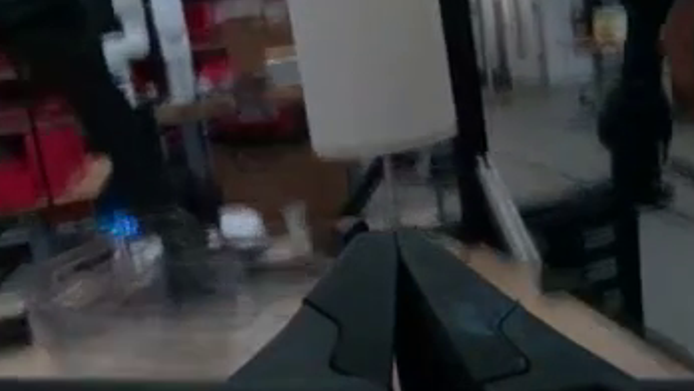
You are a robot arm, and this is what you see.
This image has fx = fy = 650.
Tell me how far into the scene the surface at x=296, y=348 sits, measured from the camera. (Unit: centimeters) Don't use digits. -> seven centimetres
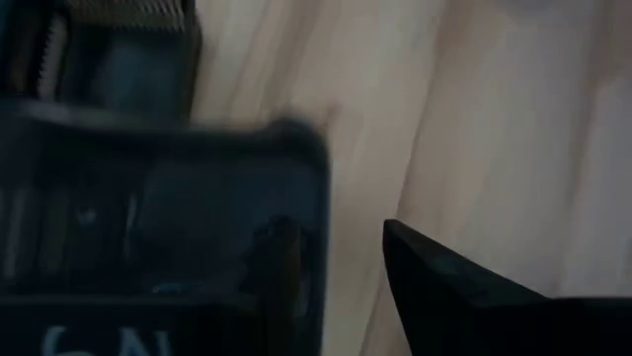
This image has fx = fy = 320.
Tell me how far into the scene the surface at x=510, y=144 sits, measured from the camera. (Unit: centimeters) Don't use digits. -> twenty-six centimetres
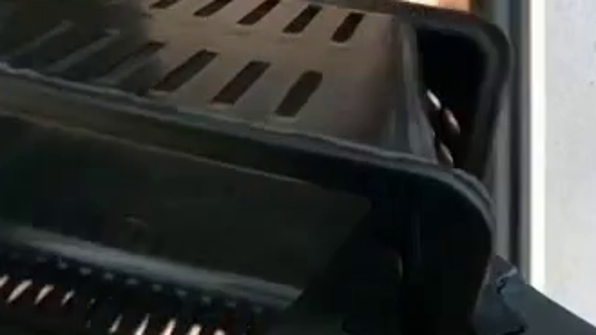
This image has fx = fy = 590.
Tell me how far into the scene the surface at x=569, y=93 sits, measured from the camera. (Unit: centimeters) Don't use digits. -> one hundred thirty-one centimetres
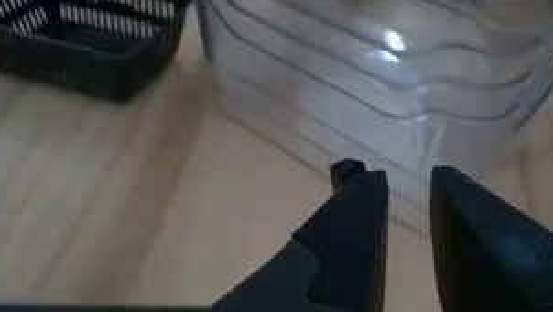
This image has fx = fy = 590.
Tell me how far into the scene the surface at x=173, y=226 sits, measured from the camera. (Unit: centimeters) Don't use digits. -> thirty-eight centimetres
